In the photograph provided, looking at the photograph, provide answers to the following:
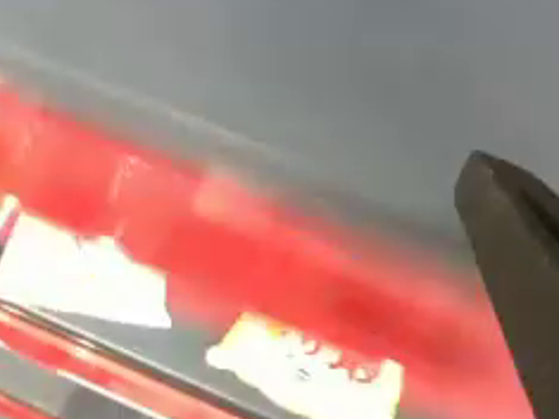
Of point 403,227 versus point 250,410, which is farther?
point 250,410

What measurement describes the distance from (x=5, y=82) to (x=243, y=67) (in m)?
0.066

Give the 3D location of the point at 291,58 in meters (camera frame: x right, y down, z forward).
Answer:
(0.003, -0.042, 0.226)

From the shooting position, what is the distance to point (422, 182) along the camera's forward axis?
217mm

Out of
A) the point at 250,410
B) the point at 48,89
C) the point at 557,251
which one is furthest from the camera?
the point at 250,410

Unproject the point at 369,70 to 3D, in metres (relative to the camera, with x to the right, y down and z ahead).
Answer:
(0.024, -0.038, 0.229)

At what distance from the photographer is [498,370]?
0.707ft

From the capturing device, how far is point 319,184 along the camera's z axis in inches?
8.33

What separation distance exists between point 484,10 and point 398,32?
0.026 m

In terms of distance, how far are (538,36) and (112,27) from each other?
119 mm

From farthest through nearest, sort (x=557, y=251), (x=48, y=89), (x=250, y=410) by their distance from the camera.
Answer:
(x=250, y=410)
(x=48, y=89)
(x=557, y=251)

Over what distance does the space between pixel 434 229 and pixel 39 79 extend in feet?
0.361

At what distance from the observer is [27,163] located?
21.1 centimetres

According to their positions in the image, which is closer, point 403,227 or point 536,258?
point 536,258

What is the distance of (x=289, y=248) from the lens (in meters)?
0.205

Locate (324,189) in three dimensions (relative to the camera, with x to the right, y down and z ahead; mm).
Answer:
(11, -5, 211)

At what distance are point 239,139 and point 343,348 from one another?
2.51 inches

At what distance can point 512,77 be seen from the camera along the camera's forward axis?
0.236 m

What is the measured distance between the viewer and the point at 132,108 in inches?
8.28

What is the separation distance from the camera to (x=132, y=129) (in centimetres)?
20.8

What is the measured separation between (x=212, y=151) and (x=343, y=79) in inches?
1.69

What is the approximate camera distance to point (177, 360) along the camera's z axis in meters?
0.595

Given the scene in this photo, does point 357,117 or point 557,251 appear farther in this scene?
point 357,117
